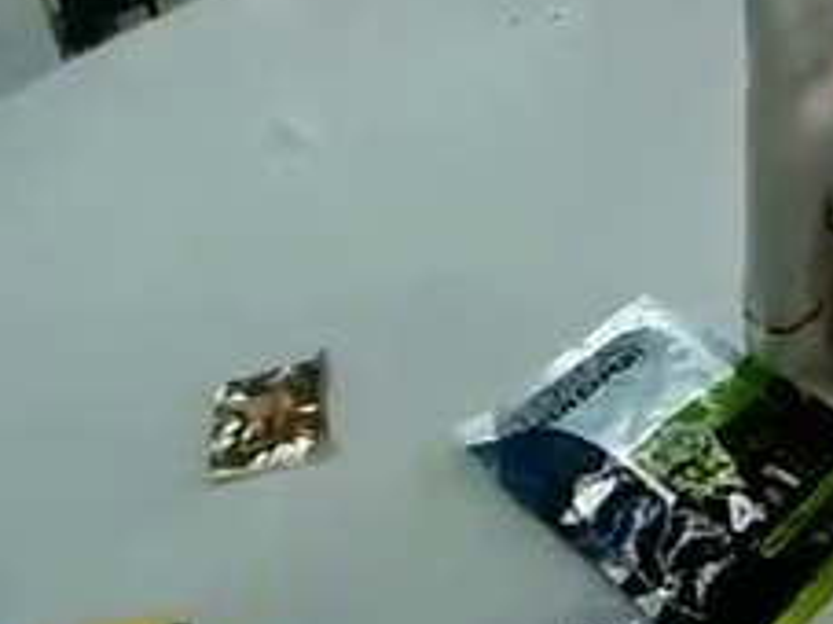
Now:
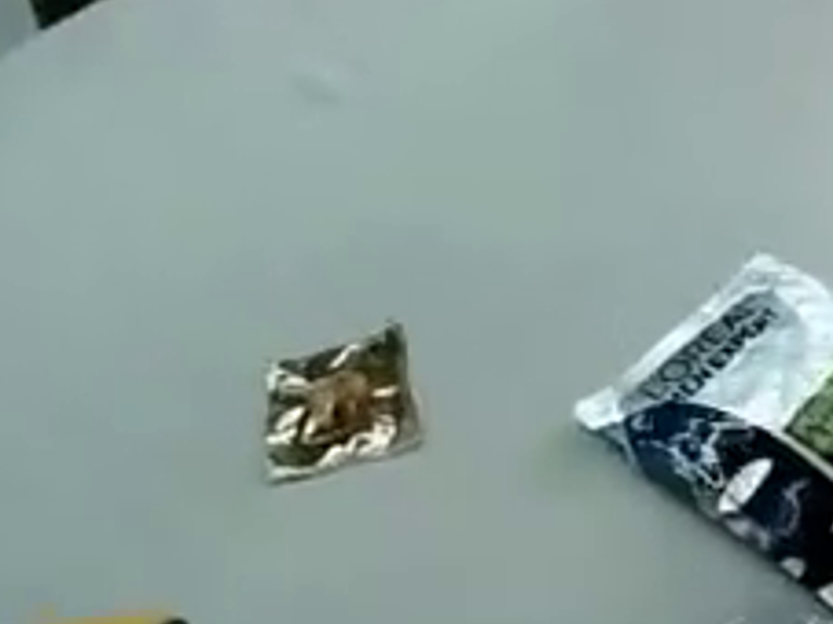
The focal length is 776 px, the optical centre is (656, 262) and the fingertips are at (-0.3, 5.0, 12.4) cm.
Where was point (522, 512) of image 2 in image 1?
[407, 518]
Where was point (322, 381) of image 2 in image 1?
[259, 398]
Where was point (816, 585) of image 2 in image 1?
[635, 593]
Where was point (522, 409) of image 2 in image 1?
[419, 426]
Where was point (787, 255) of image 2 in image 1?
[665, 297]
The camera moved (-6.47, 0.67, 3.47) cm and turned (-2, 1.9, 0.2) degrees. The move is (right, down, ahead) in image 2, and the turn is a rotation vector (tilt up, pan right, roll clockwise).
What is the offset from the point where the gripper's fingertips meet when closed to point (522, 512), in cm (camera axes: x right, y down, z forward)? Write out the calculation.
In image 1: (407, 518)
Lens distortion: too large to triangulate
Depth ≈ 25.1 cm
Right of the camera ≈ -4.5 cm
Down from the camera ≈ 8.5 cm
Offset = (right, down, depth) - fingertips = (-4.5, 8.5, 25.1) - (-0.3, 5.0, 12.4) = (-4.2, 3.5, 12.7) cm
Between the fingers? no
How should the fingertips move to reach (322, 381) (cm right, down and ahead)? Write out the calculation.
In image 1: (259, 398)
Lens distortion: too large to triangulate
Depth ≈ 29.6 cm
Right of the camera ≈ -13.8 cm
Down from the camera ≈ 4.9 cm
Offset = (right, down, depth) - fingertips = (-13.8, 4.9, 29.6) - (-0.3, 5.0, 12.4) = (-13.5, -0.1, 17.2) cm
Between the fingers? no
